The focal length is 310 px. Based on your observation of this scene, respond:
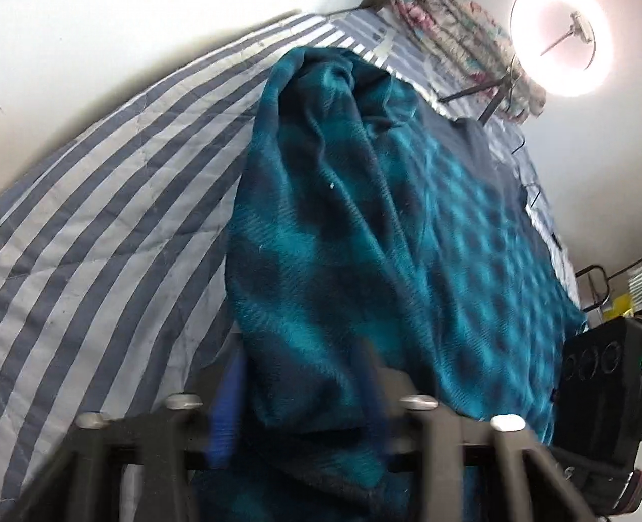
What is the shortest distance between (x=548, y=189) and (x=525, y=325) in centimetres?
198.1

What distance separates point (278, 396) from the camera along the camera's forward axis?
0.403ft

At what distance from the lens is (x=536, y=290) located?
0.417m

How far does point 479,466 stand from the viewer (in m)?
0.062

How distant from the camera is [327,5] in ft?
1.867

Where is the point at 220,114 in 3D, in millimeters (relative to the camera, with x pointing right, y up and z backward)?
(-75, 114, -215)

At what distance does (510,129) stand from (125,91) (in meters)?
1.392

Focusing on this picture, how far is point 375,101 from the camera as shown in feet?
1.002

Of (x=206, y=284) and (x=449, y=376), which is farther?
(x=449, y=376)

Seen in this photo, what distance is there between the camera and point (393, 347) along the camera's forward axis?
0.166m

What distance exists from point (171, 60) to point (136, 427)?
31.8cm

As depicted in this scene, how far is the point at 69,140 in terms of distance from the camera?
0.559ft

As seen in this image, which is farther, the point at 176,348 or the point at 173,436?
the point at 176,348

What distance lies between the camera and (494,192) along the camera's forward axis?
1.515 feet

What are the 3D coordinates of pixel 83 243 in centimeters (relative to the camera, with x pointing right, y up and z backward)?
(-12.2, 1.1, -12.8)

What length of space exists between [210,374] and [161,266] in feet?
0.280

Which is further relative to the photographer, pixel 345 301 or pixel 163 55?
pixel 163 55
